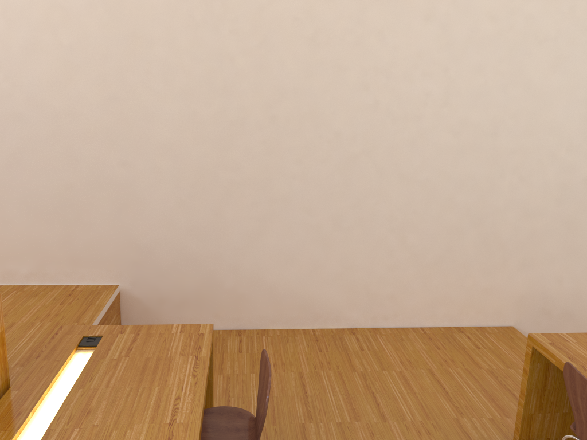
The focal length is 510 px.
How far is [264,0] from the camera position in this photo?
3480 millimetres

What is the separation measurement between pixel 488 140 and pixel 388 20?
1166 millimetres

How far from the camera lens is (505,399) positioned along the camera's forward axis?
10.3 ft

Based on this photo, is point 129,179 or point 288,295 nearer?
point 129,179

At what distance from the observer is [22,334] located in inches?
116

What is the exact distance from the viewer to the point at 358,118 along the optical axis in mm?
3719

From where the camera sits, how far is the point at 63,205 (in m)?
3.64

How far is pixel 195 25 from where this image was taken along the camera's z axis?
3.47 meters

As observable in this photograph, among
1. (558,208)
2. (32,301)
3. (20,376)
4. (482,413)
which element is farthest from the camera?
(558,208)

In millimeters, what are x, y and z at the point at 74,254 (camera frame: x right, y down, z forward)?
(-1604, 254, 3728)

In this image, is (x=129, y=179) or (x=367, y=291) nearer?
(x=129, y=179)

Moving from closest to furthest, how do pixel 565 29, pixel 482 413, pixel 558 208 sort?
1. pixel 482 413
2. pixel 565 29
3. pixel 558 208

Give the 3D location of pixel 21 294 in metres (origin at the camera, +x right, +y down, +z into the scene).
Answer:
(-1.90, 0.52, 3.55)

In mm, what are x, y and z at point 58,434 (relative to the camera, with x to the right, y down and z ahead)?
(-797, 727, 1721)

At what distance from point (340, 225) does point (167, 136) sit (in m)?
1.43

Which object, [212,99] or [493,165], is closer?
[212,99]

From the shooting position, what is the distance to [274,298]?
396 centimetres

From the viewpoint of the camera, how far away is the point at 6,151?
3.53 meters

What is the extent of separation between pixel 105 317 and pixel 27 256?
82cm

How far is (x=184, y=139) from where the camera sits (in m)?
3.63

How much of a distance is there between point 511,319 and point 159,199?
299cm

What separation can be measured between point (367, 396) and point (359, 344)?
707mm

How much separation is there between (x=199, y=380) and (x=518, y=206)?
2978mm
